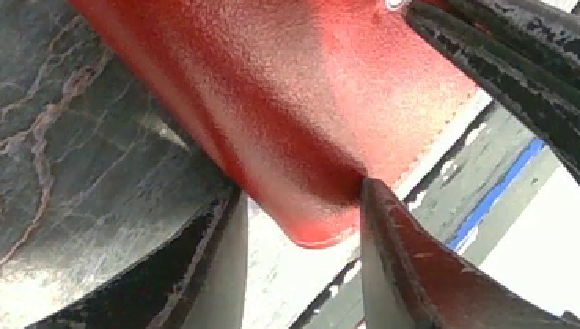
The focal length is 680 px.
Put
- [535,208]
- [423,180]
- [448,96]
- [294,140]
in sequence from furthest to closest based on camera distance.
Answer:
[535,208]
[423,180]
[448,96]
[294,140]

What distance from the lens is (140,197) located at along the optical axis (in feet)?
0.429

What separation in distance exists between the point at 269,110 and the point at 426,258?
0.037 meters

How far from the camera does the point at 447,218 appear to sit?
27.3 centimetres

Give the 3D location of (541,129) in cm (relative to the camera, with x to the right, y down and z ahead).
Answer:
(3.5, -0.5, 9.4)

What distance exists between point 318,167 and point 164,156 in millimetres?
30

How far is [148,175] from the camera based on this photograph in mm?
129

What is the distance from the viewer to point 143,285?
0.089m

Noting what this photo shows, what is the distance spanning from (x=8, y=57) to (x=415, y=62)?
7.9cm

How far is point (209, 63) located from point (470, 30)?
4.0cm

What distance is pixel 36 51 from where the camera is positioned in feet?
0.316

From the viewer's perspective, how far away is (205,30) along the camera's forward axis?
3.73 inches

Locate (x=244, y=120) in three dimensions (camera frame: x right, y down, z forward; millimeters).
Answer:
(-8, -8, 114)

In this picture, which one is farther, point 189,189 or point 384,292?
point 189,189

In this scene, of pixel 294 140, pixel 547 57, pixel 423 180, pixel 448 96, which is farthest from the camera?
pixel 423 180

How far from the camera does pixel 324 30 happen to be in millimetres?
112

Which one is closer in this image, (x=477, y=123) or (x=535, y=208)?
(x=477, y=123)

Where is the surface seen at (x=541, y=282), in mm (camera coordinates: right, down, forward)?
(182, 84, 493)

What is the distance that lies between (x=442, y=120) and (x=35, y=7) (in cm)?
9.9

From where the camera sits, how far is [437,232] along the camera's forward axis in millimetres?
273

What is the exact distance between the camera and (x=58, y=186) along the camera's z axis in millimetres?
114

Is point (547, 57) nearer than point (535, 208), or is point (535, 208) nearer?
point (547, 57)
